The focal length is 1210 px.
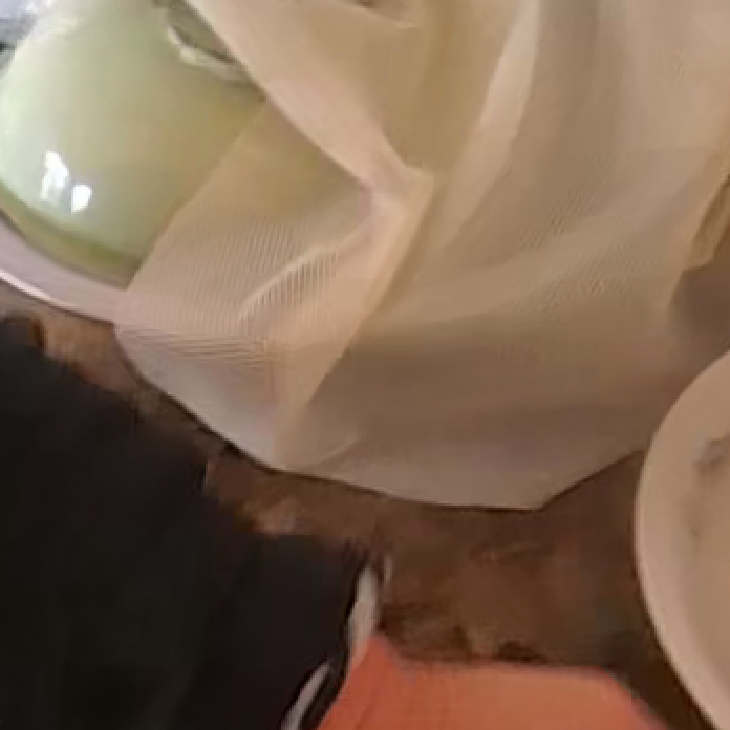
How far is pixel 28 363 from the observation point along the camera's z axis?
0.303 meters

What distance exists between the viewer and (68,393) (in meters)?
0.301

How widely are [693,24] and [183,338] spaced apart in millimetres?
227

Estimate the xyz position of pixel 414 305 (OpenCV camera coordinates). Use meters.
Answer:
(0.017, -0.021, 0.404)

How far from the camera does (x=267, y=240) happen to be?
42.5 cm

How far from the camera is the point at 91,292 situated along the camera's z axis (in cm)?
41.7

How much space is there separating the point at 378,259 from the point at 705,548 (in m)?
0.148

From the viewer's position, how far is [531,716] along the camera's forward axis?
0.302 m

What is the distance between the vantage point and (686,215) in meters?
0.417

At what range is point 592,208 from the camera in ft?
1.405

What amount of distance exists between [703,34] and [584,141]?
6.3 centimetres

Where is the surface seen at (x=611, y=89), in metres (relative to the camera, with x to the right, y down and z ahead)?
(0.094, -0.106, 0.450)

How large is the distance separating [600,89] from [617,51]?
0.060 feet

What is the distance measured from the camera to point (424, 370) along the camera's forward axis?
45.6 centimetres

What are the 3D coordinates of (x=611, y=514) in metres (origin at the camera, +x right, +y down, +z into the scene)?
(0.097, 0.058, 0.471)

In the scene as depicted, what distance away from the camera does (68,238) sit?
0.439 m
